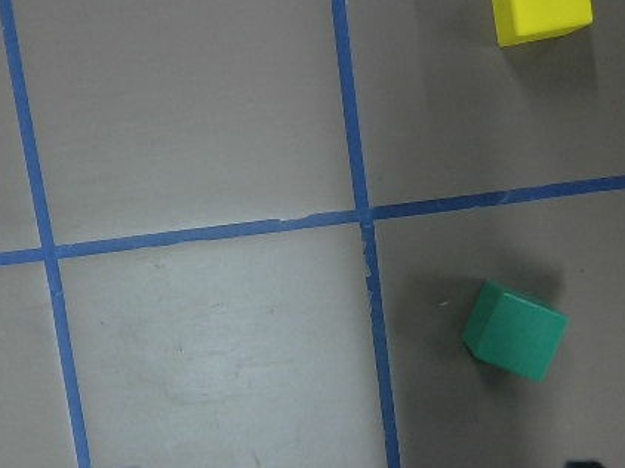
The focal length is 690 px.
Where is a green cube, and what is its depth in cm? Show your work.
Location: (513, 331)
Edge pixels: (472, 314), (556, 350)
Size in the image = √((556 - 472)² + (350 - 314)²) = 91 px
Physical size ≈ 6.1 cm
Distance = focal length × physical size / size in the image = 690 × 6.1 / 91 = 46.3 cm
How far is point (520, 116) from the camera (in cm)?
49.7
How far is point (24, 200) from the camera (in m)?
0.518
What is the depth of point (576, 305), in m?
0.513
